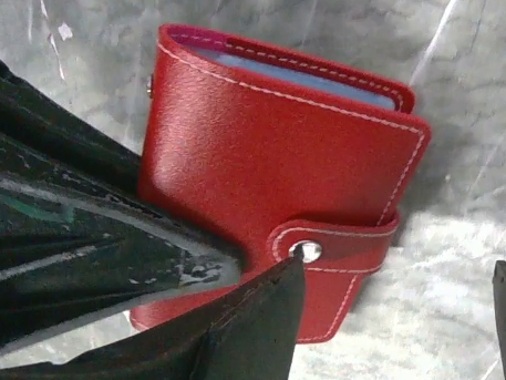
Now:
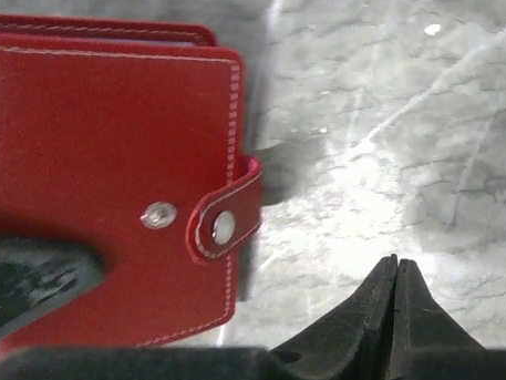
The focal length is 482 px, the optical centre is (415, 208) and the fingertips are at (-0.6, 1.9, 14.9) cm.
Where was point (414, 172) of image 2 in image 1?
out of view
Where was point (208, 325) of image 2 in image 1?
[313, 339]
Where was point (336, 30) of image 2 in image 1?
[484, 87]
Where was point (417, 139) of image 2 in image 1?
out of view
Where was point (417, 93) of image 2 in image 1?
out of view
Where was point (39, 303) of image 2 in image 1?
[186, 284]
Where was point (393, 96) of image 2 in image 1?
out of view
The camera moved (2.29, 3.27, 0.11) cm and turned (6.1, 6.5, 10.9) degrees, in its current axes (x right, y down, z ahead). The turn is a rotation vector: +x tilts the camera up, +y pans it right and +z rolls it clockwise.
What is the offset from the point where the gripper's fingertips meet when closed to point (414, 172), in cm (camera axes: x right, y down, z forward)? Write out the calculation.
In image 1: out of view, so can't triangulate
Depth ≈ 16.2 cm
Right of the camera = (x - centre x) · depth / focal length = (414 - 415) · 16.2 / 482 = 0.0 cm
Down from the camera = (y - centre y) · depth / focal length = (172 - 208) · 16.2 / 482 = -1.2 cm
Offset = (right, down, depth) - fingertips = (0.0, -1.2, 16.2) - (-0.6, 1.9, 14.9) = (0.6, -3.1, 1.3) cm
Between the fingers? no
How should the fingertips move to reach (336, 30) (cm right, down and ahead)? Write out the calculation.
In image 1: (484, 87)
Lens distortion: small
Corrected for the turn = (484, 87) rotated by (-6.1, -6.5, -10.9) degrees = (410, 135)
Disparity in y = 135 - 30 = 105 px
Pixels from centre = 135 - 208 = -73 px
Depth = (focal length · move down - pixels from centre · move ahead) / disparity = (482 · 3.27 - (-73) · 0.11) / 105 = (1576.14 - (-8.03)) / 105 = 1584.17 / 105 = 15.1 cm
Right of the camera = (x - centre x) · depth / focal length = (336 - 415) · 15.1 / 482 = -2.5 cm
Down from the camera = (y - centre y) · depth / focal length = (30 - 208) · 15.1 / 482 = -5.6 cm
Offset = (right, down, depth) - fingertips = (-2.5, -5.6, 15.1) - (-0.6, 1.9, 14.9) = (-1.9, -7.5, 0.2) cm
Between the fingers? no
